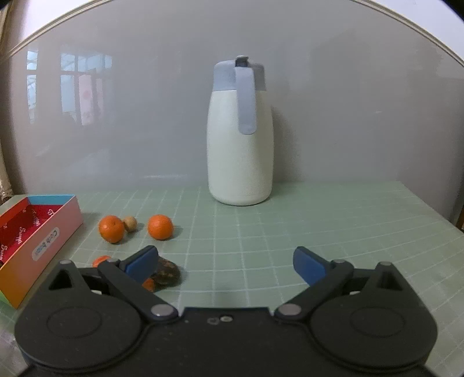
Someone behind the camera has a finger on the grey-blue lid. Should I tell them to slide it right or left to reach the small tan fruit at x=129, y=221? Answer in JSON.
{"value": "left"}
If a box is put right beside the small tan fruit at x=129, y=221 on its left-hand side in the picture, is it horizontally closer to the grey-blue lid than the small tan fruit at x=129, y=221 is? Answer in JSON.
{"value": "no"}
